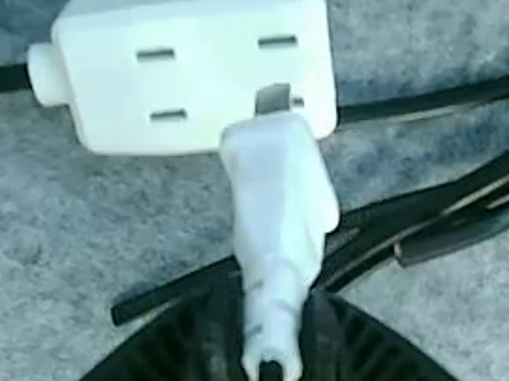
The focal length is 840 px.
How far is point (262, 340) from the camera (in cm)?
11.9
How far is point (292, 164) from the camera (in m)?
0.133
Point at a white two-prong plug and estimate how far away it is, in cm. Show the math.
Position in the image: (284, 201)
Edges: (272, 113), (300, 371)
Size in the image = √((300 − 272)² + (371 − 113)²) = 260 px
Real size ≈ 4.1 cm
Distance = focal length × real size ÷ size in the image = 840 × 4.1 ÷ 260 = 13.2 cm
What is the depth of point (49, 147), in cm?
18.6
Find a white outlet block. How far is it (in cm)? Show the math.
Position in the image: (181, 55)
Edges: (31, 80), (329, 48)
Size in the image = √((329 − 31)² + (80 − 48)²) = 300 px
Real size ≈ 5.8 cm
Distance = focal length × real size ÷ size in the image = 840 × 5.8 ÷ 300 = 16.2 cm
